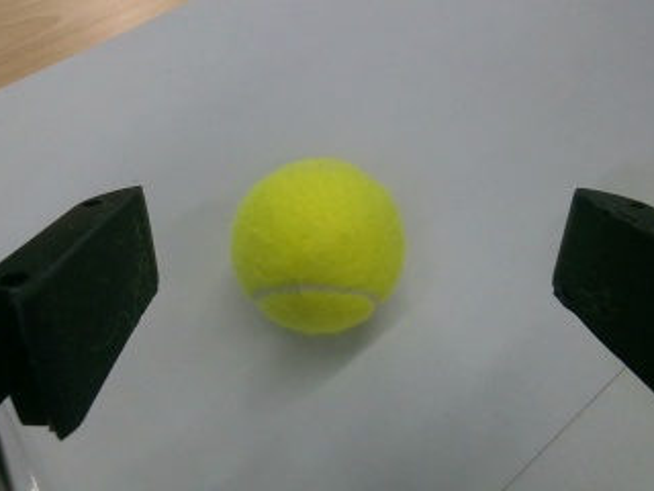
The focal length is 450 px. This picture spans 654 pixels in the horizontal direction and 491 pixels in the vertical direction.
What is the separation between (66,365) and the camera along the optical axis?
2.60 inches

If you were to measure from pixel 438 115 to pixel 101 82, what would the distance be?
0.19 metres

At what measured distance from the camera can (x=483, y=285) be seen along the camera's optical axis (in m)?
0.20

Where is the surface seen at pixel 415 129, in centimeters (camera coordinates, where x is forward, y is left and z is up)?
(23.8, -4.8, 6.2)

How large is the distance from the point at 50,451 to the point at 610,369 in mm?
234

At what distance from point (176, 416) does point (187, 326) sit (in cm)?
3.7

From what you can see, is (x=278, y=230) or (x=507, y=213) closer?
(x=278, y=230)

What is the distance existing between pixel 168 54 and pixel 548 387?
25.9cm

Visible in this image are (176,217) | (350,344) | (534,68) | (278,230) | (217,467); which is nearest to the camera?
(278,230)

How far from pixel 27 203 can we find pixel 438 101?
21.7 centimetres

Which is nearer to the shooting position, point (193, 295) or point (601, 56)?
point (193, 295)

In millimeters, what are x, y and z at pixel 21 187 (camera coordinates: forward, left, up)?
(215, 149, 28)

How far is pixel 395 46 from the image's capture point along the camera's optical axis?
0.26 metres

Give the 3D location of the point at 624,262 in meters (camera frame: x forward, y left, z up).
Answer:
(0.077, -0.052, -0.003)

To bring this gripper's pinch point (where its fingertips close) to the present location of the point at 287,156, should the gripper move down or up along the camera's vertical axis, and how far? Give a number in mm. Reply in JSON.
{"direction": "up", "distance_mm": 41}

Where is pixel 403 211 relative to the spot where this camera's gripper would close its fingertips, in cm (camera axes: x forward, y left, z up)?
(11.1, -3.3, 1.2)

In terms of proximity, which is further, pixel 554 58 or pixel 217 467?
pixel 554 58

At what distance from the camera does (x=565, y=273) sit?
91mm

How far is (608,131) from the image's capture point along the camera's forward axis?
243 mm

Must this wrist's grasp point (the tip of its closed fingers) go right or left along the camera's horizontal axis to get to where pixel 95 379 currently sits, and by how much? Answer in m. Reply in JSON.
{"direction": "left", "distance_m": 0.043}

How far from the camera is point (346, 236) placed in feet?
0.47

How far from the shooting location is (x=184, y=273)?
0.20 m

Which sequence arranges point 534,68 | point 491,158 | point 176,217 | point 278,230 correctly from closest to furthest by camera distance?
point 278,230 < point 176,217 < point 491,158 < point 534,68

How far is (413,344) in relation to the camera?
0.19 m

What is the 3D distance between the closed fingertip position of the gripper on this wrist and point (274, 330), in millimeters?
98

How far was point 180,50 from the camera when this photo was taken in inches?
9.99

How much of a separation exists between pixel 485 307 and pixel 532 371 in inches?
1.29
